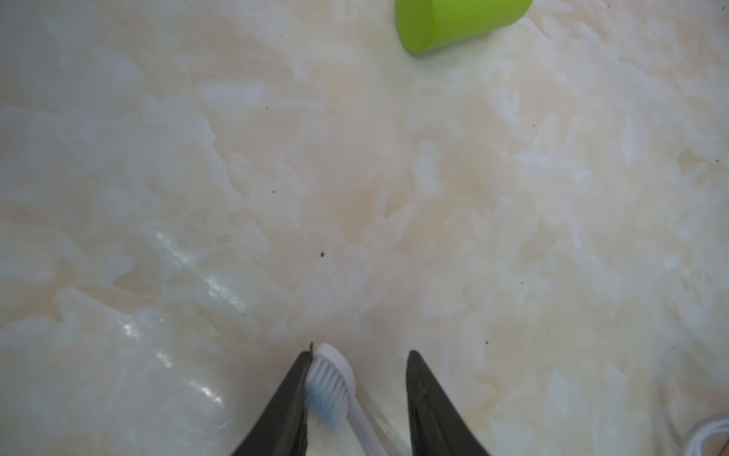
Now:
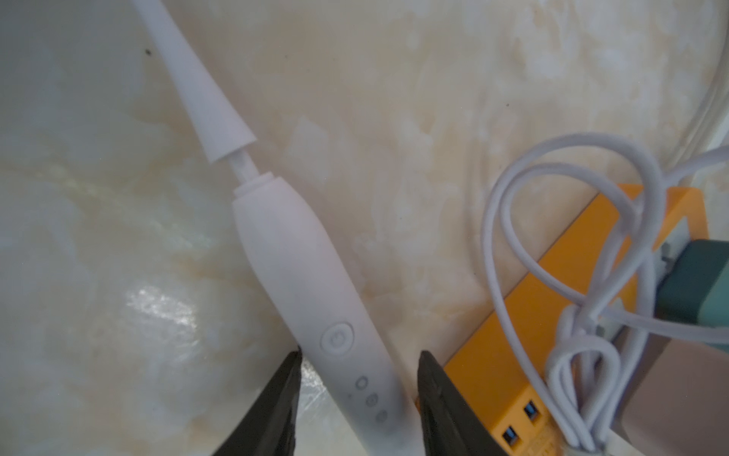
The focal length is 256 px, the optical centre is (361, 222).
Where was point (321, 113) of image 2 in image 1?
[565, 368]
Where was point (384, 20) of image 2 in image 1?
[598, 305]
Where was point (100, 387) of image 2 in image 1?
out of view
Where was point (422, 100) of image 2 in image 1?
[620, 351]
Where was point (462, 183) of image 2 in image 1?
[649, 408]
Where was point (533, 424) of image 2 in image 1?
out of view
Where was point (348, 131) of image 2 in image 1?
[579, 378]
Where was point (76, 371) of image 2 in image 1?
out of view
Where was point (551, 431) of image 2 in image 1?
out of view
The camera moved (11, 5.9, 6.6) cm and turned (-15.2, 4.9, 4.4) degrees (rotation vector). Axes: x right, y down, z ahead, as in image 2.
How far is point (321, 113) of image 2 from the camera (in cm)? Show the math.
Match in image 1: (565, 368)
Lens distortion: small, but non-square pixels can throw off triangulation
Estimated depth ≈ 8.6 cm
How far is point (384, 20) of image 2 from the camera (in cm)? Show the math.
Match in image 1: (598, 305)
Lens distortion: small, but non-square pixels can throw off triangulation
Estimated depth ≈ 8.8 cm
